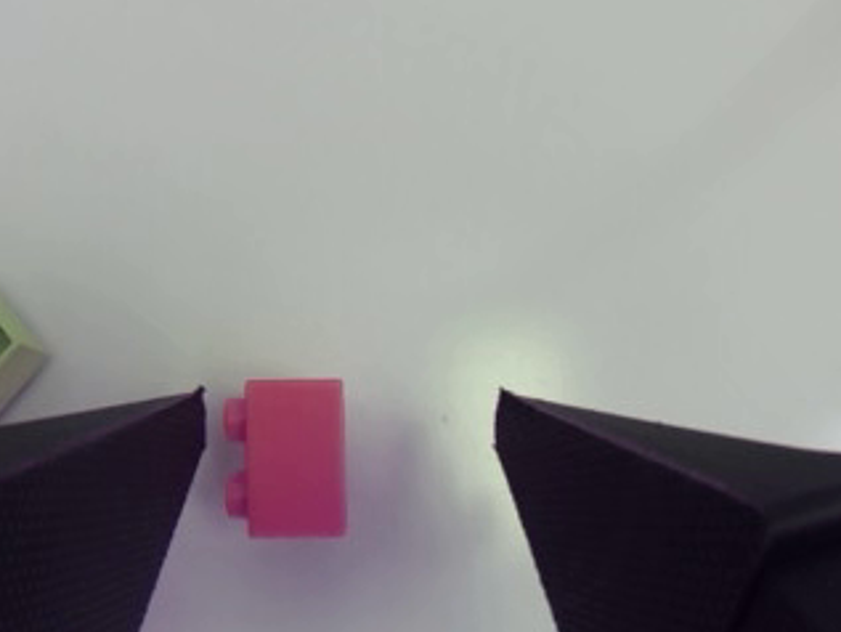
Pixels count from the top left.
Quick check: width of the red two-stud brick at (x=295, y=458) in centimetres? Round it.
About 2 cm
